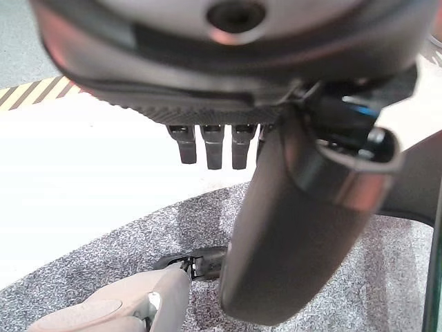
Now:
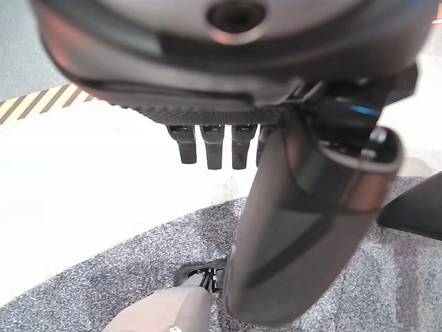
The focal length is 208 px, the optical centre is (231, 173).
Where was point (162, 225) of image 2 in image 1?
[140, 219]
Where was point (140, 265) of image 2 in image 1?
[118, 259]
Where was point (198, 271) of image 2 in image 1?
[177, 260]
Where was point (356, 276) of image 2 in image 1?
hidden
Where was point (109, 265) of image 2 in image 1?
[85, 261]
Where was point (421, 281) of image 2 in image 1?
[387, 261]
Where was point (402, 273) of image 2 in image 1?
[369, 254]
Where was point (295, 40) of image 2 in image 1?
on the gripper
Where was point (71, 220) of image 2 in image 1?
[43, 217]
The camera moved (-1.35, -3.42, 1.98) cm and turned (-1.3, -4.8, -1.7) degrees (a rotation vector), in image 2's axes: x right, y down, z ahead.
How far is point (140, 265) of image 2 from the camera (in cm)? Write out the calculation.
Same point in image 1: (118, 259)
Lens distortion: small
Without the rotation = (118, 259) rotated by (1.3, 4.8, 1.7) degrees = (138, 247)
Parallax in y = 247 - 265 = -18 px
Pixels from centre = 247 - 173 = 74 px
Depth = (focal length * move down - pixels from centre * move ahead) / parallax = (208 * (-3.42) - 74 * 1.98) / (-18) = (-711.36 - 146.52) / (-18) = -857.88 / (-18) = 47.7 cm
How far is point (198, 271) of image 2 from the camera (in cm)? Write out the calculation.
Same point in image 1: (177, 260)
Lens distortion: small
Without the rotation = (177, 260) rotated by (1.3, 4.8, 1.7) degrees = (193, 252)
Parallax in y = 252 - 271 = -19 px
Pixels from centre = 252 - 173 = 79 px
Depth = (focal length * move down - pixels from centre * move ahead) / parallax = (208 * (-3.42) - 79 * 1.98) / (-19) = (-711.36 - 156.42) / (-19) = -867.78 / (-19) = 45.7 cm
